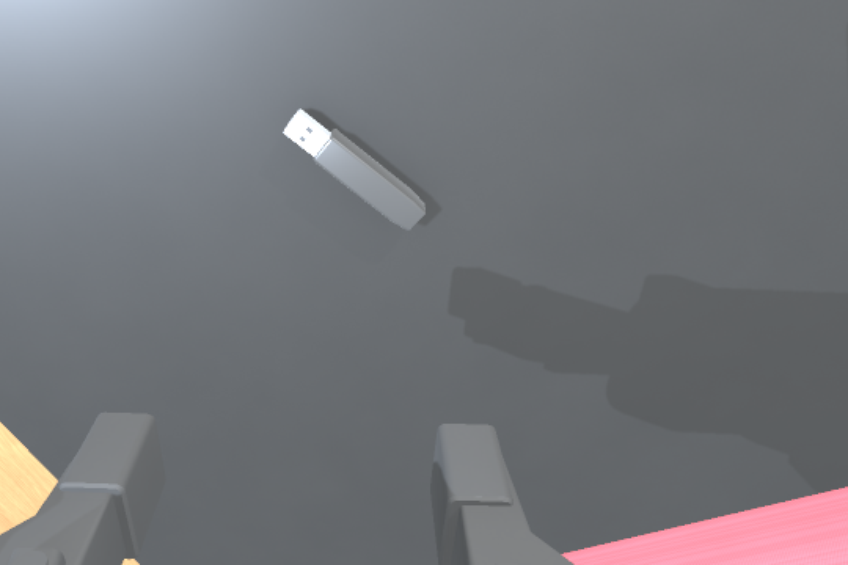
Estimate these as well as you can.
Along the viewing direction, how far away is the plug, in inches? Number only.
7.5
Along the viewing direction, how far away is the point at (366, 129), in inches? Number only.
7.6
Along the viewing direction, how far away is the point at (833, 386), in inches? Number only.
9.3
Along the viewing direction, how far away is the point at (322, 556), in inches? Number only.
11.9
